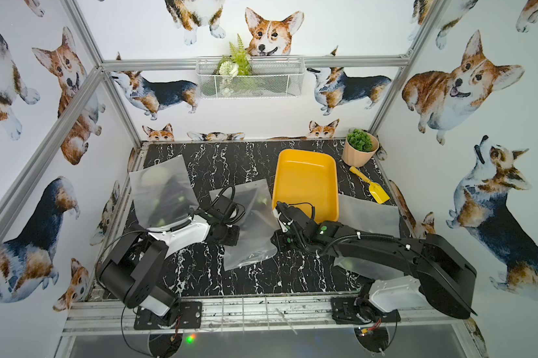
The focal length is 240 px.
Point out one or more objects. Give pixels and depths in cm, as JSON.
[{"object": "aluminium frame post", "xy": [97, 77], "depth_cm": 92.0}]
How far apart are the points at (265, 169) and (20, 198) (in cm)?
84.1
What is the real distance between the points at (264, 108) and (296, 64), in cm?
25.2
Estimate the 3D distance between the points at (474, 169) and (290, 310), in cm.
70.0
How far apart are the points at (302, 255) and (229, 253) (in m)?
0.263
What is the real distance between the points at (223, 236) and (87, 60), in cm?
80.6
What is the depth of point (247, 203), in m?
0.976
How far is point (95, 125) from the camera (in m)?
0.914
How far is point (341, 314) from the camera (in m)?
0.744
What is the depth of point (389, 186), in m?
1.121
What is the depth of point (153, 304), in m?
0.565
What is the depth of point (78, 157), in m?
0.808
